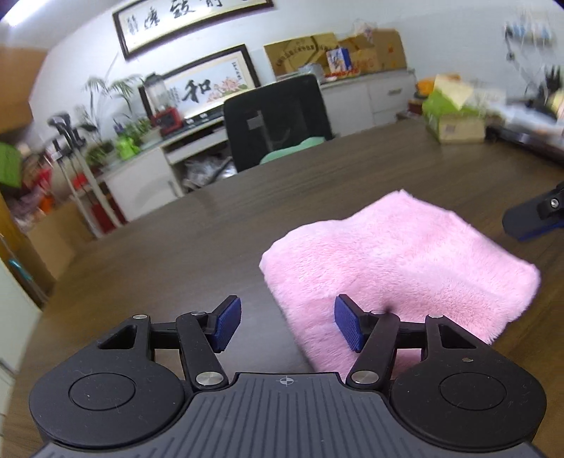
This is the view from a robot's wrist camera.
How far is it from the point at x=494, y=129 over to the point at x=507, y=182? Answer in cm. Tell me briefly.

I'd say 17.5 centimetres.

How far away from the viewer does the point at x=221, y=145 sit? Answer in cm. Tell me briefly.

It's roughly 146.1 centimetres from the lens.

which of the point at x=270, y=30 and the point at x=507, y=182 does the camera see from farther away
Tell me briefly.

The point at x=270, y=30, it's more distant.

